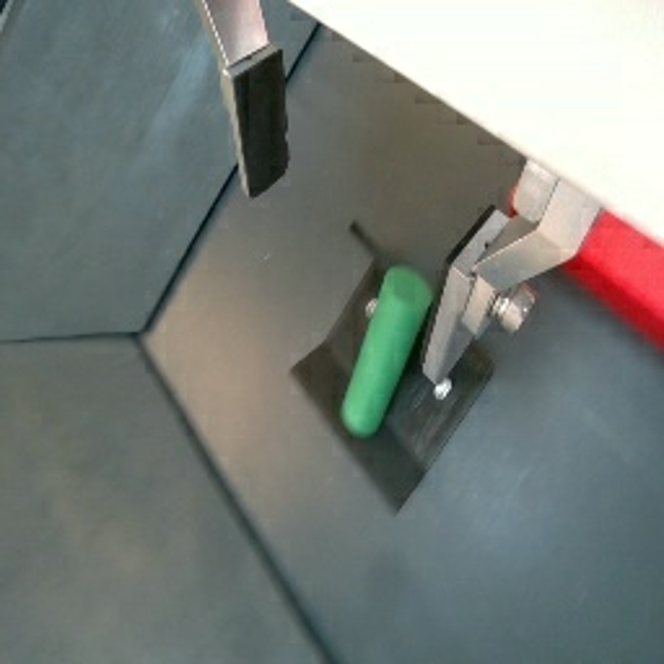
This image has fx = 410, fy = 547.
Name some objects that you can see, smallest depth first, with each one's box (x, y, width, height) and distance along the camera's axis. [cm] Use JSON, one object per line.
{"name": "red object", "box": [563, 213, 101, 137], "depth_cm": 24.3}
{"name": "green cylindrical block", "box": [340, 267, 93, 171], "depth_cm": 26.4}

